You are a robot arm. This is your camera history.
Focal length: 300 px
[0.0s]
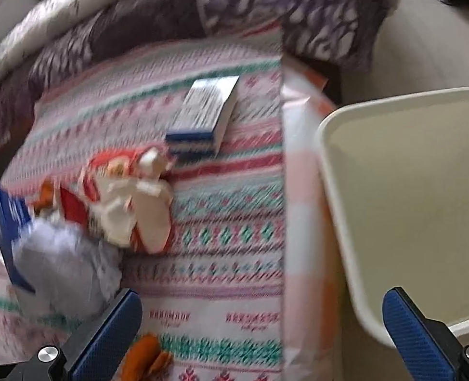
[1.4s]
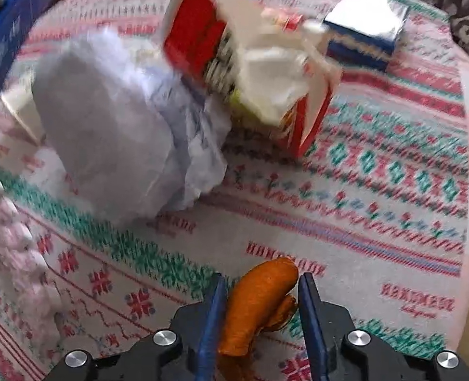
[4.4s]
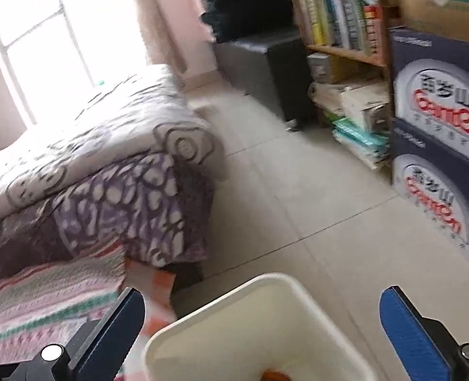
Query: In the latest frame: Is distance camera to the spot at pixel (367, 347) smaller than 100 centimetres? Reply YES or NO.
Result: YES.
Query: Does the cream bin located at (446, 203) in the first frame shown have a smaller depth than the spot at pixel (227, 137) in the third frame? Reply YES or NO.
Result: YES.
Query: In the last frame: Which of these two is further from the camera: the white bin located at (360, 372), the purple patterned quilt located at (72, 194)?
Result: The purple patterned quilt.
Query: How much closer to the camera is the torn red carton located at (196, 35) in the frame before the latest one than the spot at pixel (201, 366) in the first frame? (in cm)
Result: 7.4 centimetres.
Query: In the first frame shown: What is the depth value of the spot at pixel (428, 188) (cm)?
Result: About 31.7 centimetres.
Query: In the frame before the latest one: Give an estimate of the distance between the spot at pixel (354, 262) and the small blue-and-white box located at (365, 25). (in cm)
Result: About 17.6 centimetres.
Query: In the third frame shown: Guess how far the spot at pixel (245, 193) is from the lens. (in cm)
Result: About 99.4 centimetres.
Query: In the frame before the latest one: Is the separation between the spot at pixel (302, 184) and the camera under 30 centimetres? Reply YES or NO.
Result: YES.
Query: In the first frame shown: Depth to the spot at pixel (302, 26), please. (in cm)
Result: About 41.7 centimetres.
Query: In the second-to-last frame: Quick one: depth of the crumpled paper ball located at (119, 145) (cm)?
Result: About 11.5 centimetres.
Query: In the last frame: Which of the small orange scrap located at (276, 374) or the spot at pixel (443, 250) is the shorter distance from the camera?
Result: The small orange scrap located at (276, 374).
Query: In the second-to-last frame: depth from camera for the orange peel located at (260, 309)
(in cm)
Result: About 10.6 centimetres.
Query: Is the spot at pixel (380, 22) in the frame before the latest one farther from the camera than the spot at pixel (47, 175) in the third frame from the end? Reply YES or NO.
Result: NO.
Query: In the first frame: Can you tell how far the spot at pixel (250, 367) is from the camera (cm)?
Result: About 17.9 centimetres.
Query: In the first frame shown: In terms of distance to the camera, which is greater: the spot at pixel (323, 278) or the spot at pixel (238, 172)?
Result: The spot at pixel (238, 172).
